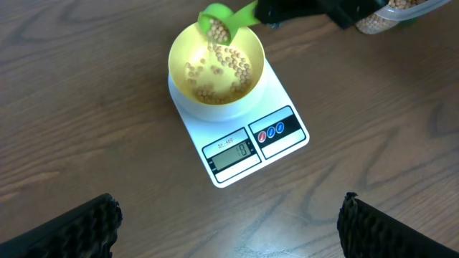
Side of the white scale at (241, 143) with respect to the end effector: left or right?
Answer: right
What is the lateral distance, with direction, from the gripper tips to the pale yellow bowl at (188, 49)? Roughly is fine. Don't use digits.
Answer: six centimetres to the left
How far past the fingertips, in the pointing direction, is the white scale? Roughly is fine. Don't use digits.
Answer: twenty-one centimetres
